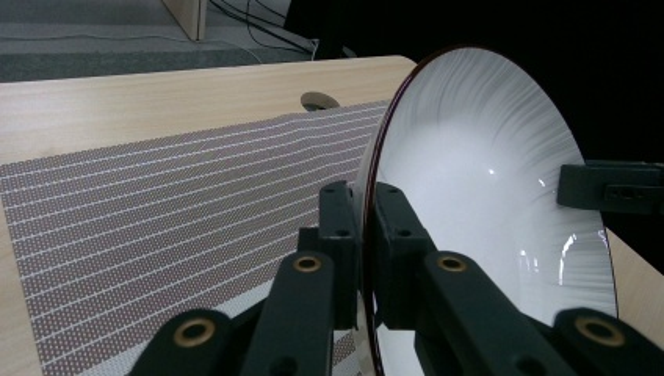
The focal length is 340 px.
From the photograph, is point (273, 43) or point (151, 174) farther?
point (273, 43)

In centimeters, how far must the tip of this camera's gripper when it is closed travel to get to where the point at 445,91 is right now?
7.3

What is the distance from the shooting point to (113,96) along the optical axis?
29.7 cm

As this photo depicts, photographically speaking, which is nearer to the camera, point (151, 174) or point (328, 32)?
point (151, 174)

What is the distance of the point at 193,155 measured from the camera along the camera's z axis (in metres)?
0.284

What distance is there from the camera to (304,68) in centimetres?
43.9

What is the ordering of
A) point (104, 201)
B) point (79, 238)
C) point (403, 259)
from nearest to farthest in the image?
point (403, 259) → point (79, 238) → point (104, 201)

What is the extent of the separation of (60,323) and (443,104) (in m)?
0.225

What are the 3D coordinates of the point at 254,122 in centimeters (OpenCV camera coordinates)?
(-7.7, -6.5, 33.6)

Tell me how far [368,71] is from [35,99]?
0.383m

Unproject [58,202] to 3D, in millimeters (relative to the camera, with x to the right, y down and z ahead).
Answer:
(-179, 10, 220)

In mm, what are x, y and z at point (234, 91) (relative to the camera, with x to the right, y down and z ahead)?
(-104, -102, 359)

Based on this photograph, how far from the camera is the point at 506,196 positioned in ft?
0.620

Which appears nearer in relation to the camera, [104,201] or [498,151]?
[498,151]

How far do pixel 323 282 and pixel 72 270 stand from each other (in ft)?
0.666

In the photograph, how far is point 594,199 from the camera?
187 millimetres

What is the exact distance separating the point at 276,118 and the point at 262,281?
7.14 inches

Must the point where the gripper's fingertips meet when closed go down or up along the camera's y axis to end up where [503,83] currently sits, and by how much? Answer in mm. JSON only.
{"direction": "up", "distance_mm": 59}

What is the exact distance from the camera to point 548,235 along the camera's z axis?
0.192m

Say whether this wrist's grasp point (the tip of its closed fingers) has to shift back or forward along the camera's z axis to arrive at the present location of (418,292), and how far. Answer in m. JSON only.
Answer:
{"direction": "back", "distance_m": 0.039}

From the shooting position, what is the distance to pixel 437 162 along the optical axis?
0.164 meters

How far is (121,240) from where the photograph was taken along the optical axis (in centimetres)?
21.8

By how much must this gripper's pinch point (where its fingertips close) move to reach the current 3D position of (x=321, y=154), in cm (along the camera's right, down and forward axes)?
(-2.0, -4.1, 22.6)

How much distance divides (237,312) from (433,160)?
0.495 ft

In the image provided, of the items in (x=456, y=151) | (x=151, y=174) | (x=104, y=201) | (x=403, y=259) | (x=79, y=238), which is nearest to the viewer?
(x=403, y=259)

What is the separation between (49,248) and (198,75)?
21.9 cm

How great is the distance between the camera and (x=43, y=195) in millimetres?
220
